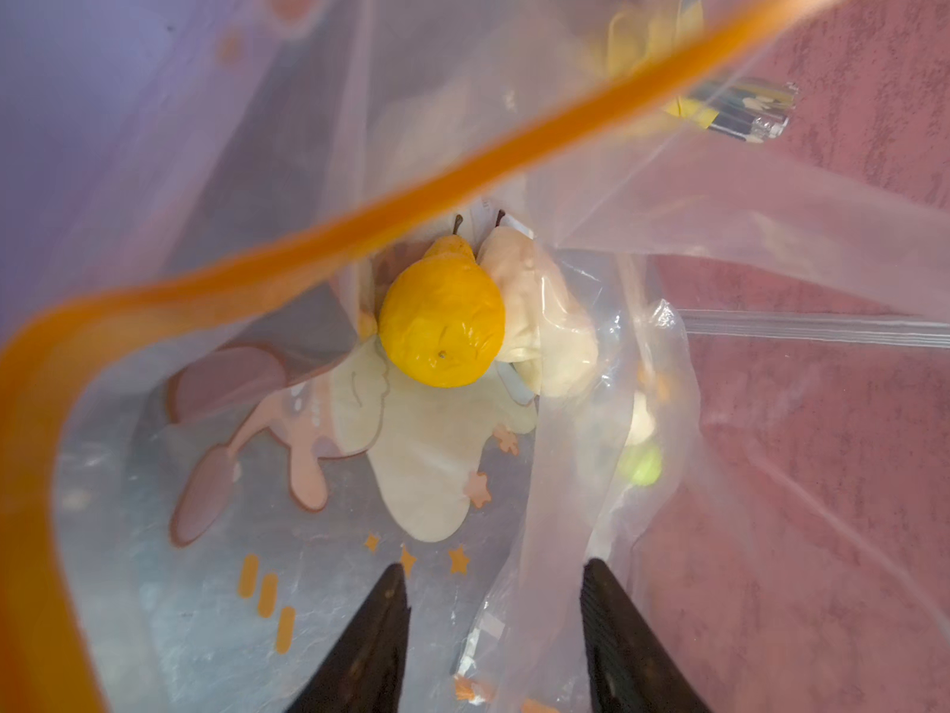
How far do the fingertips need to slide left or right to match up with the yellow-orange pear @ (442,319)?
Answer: 28 mm left
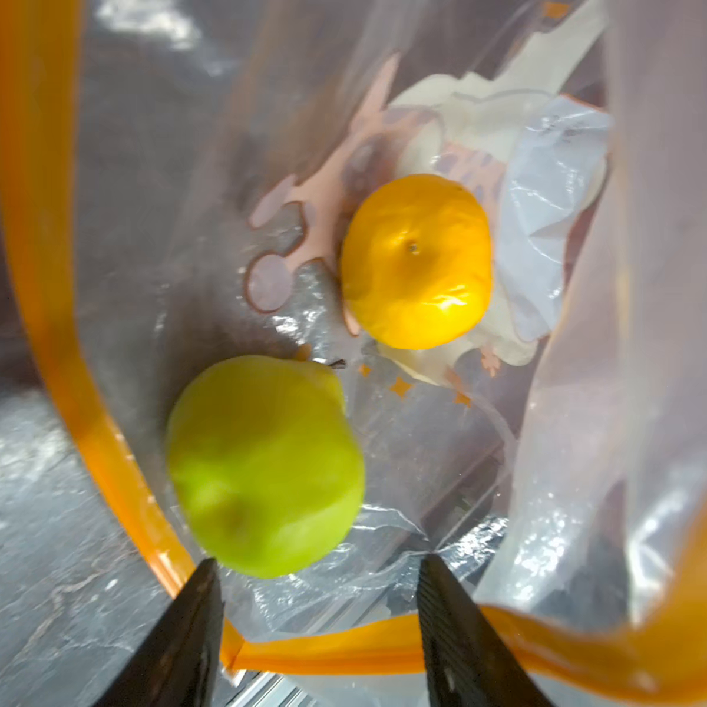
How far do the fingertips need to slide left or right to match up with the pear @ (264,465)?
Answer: 18 mm left
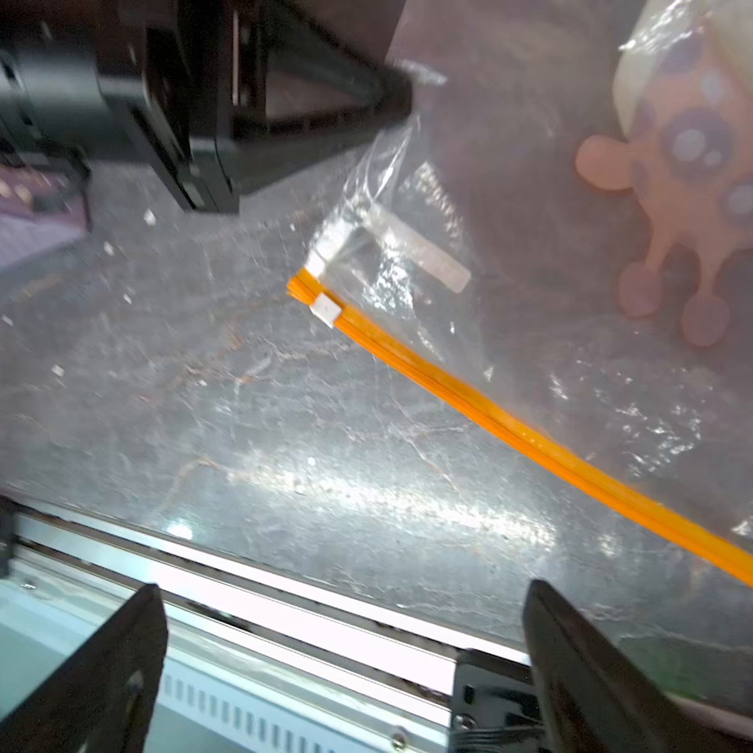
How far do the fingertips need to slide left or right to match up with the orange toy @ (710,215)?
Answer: 174 mm right
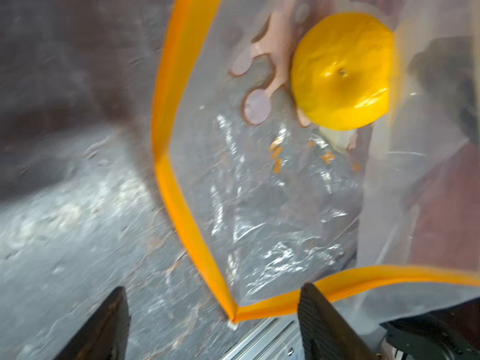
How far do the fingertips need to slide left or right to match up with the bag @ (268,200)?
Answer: 48 mm right
